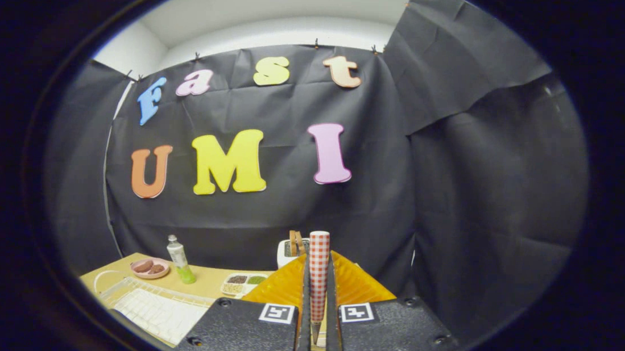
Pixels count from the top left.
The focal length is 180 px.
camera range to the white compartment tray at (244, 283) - 492 millimeters
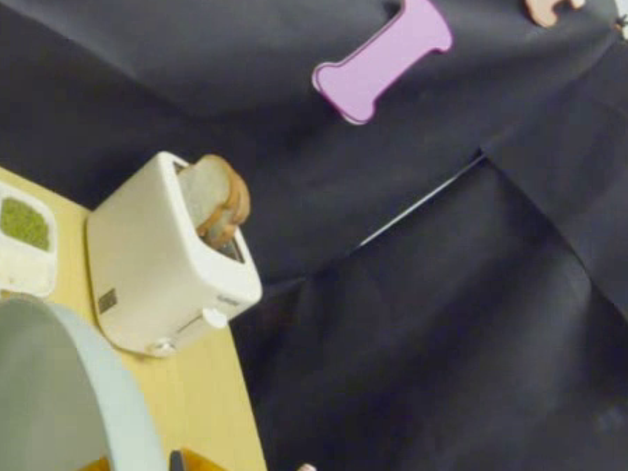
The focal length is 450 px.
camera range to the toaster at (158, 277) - 442 millimeters
